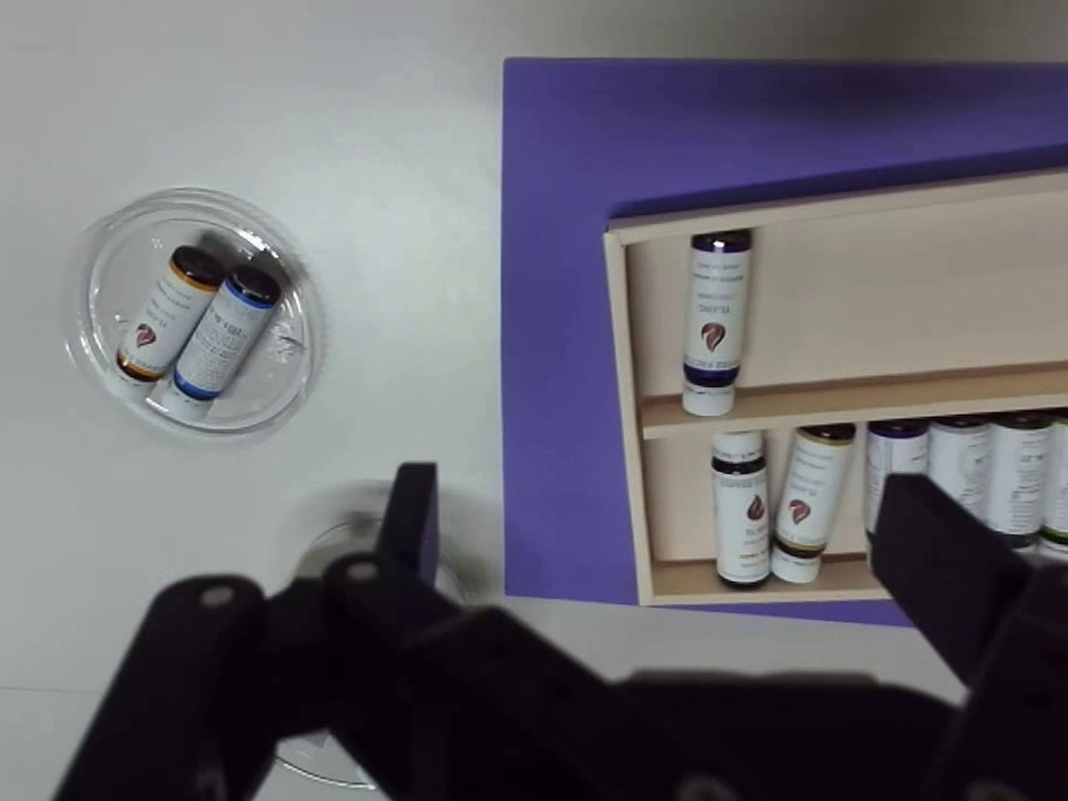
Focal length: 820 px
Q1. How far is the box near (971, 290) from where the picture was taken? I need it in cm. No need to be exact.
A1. Close to 34 centimeters.

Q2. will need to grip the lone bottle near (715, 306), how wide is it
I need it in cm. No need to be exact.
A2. I'd estimate 2 centimeters.

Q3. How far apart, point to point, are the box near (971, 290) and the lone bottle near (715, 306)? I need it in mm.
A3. It's about 109 millimeters.

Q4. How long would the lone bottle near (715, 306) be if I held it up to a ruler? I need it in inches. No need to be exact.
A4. Probably 3 inches.

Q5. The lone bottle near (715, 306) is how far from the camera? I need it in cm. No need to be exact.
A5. About 33 centimeters.

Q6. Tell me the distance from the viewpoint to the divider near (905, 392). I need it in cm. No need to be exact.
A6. Close to 35 centimeters.

